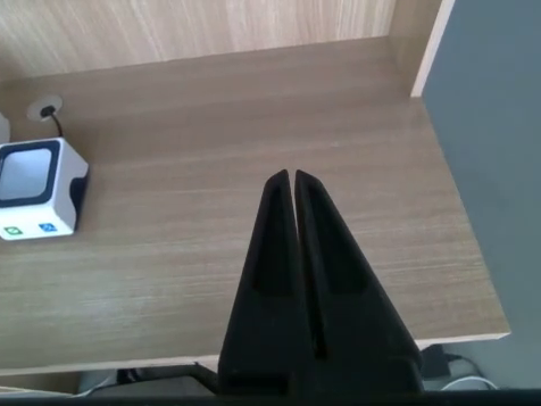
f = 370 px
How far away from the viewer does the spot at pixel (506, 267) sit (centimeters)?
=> 113.2 centimeters, roughly.
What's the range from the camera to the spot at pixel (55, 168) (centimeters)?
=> 44.7 centimeters from the camera.
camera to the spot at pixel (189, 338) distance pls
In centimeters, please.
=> Approximately 39.2 centimeters.
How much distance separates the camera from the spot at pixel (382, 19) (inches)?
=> About 22.8 inches from the camera.
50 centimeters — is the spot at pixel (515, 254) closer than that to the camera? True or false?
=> false
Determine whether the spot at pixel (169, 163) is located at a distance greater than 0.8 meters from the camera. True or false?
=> false
